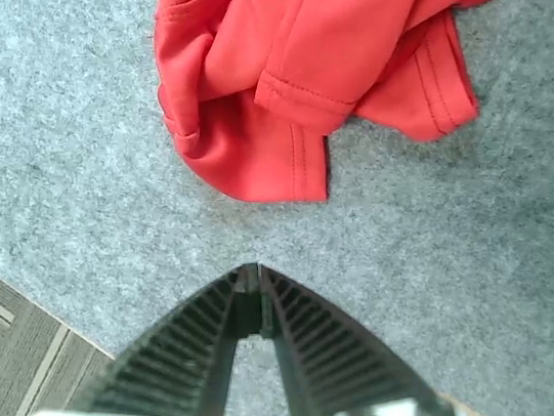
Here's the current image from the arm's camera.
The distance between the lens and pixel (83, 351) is 1.104 meters.
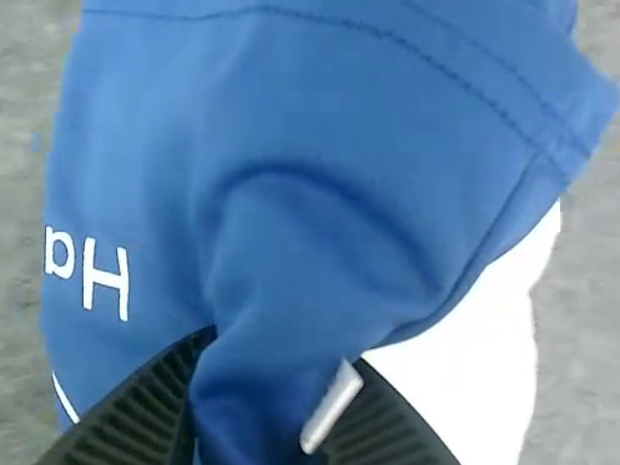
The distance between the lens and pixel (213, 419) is 0.102 meters.
